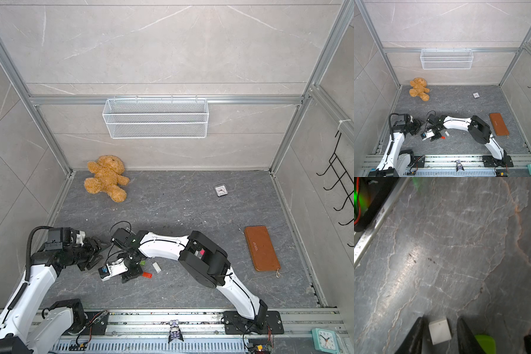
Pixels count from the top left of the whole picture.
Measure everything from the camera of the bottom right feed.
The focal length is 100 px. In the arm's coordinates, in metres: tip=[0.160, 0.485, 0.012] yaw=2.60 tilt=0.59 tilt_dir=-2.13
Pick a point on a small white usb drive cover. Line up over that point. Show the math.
Small white usb drive cover: at (439, 330)
Where the gripper would land: (441, 322)
Gap right in the picture ~ -0.002 m
Gap up in the picture ~ -0.007 m
Picture right, in the arm's axes = (cos(yaw), sin(yaw)) = (cos(2.60), sin(2.60)) = (-0.857, 0.516)
Picture up, in the arm's axes = (-sin(yaw), cos(yaw)) = (-0.516, -0.857)
Move = gap right * picture right + gap up * picture up = -0.002 * (-0.857, 0.516) + (-0.007) * (-0.516, -0.857) = (0.005, 0.005) m
Target = tip + move = (0.160, 0.485) + (0.005, 0.005) = (0.165, 0.490) m
Distance to move = sqrt(0.005**2 + 0.005**2) = 0.007 m
Lined up already (within 0.02 m)? 0.007 < 0.02, so yes
